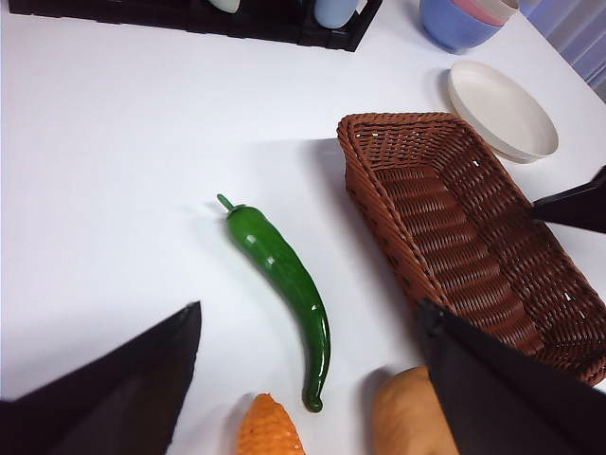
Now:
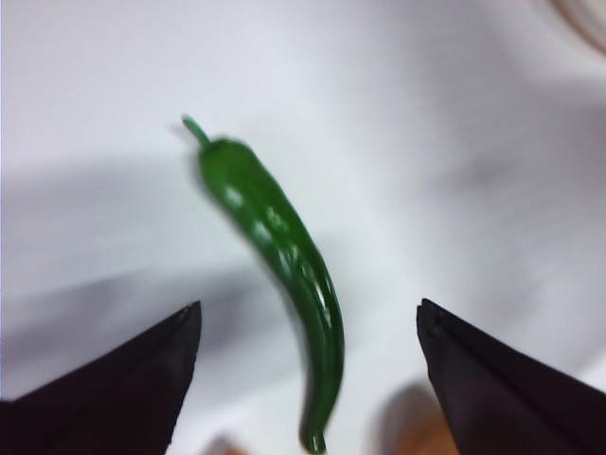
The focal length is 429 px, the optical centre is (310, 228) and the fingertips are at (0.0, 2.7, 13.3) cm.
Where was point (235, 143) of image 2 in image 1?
[251, 207]
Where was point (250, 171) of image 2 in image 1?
[261, 223]
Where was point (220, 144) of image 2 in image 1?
[241, 207]
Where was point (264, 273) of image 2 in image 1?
[273, 292]
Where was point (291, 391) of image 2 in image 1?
[293, 368]
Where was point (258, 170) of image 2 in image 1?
[266, 223]
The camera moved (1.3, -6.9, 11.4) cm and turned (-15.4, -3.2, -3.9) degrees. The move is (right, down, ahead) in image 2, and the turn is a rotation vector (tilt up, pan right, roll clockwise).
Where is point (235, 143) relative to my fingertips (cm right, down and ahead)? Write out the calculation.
In image 1: (251, 207)
Lens distortion: small
Corrected for the turn = (251, 207) rotated by (15.4, 3.2, 3.9) degrees = (279, 84)
Shift in y = 84 − 143 = -59 px
Pixels from centre = 84 − 228 = -144 px
Depth = (focal length × move down − pixels from centre × move ahead) ÷ shift = (429 × (-6.9) − (-144) × 11.4) ÷ (-59) = (-2960.1 − (-1641.6)) ÷ (-59) = -1318.5 ÷ (-59) = 22.3 cm
Right of the camera = (x − centre x) × depth ÷ focal length = (235 − 310) × 22.3 ÷ 429 = -3.9 cm
Down from the camera = (y − centre y) × depth ÷ focal length = (143 − 228) × 22.3 ÷ 429 = -4.4 cm
From the fingertips = (right, down, depth) − fingertips = (-3.9, -4.4, 22.3) − (0.0, 2.7, 13.3) = (-3.9, -7.1, 9.0) cm
Between the fingers? no
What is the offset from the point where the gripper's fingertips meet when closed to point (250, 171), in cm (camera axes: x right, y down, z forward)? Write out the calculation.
In image 1: (261, 223)
Lens distortion: small
Corrected for the turn = (261, 223) rotated by (15.4, 3.2, 3.9) degrees = (288, 102)
Shift in y = 102 − 171 = -69 px
Pixels from centre = 102 − 228 = -126 px
Depth = (focal length × move down − pixels from centre × move ahead) ÷ shift = (429 × (-6.9) − (-126) × 11.4) ÷ (-69) = (-2960.1 − (-1436.4)) ÷ (-69) = -1523.7 ÷ (-69) = 22.1 cm
Right of the camera = (x − centre x) × depth ÷ focal length = (250 − 310) × 22.1 ÷ 429 = -3.1 cm
Down from the camera = (y − centre y) × depth ÷ focal length = (171 − 228) × 22.1 ÷ 429 = -2.9 cm
From the fingertips = (right, down, depth) − fingertips = (-3.1, -2.9, 22.1) − (0.0, 2.7, 13.3) = (-3.1, -5.6, 8.8) cm
Between the fingers? no
